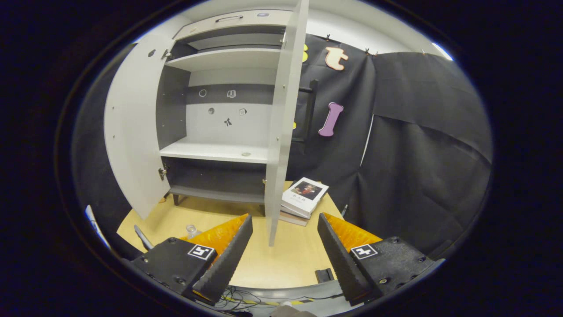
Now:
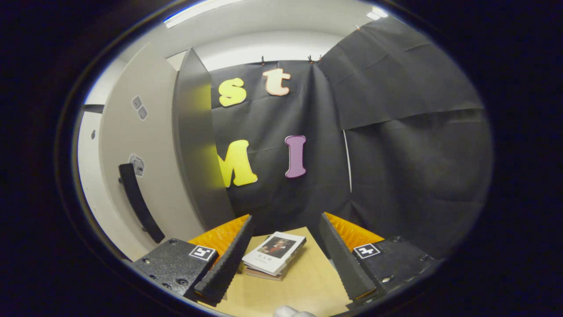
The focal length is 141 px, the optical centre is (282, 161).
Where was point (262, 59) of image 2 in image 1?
[327, 36]
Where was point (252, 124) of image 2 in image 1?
[305, 82]
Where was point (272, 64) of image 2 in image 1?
[334, 42]
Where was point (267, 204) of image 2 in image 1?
[293, 154]
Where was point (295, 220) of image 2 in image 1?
[310, 173]
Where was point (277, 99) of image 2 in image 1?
[331, 71]
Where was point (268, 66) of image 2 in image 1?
[331, 43]
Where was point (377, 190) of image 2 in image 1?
[383, 168]
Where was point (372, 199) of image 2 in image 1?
[376, 174]
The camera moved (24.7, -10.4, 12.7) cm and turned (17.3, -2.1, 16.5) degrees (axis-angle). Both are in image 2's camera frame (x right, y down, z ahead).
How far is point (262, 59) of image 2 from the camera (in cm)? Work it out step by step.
Match in image 1: (327, 36)
Lens distortion: too large to triangulate
Estimated depth ~ 82.3 cm
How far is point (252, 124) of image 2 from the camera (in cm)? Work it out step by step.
Match in image 1: (305, 82)
Lens distortion: too large to triangulate
Estimated depth ~ 87.6 cm
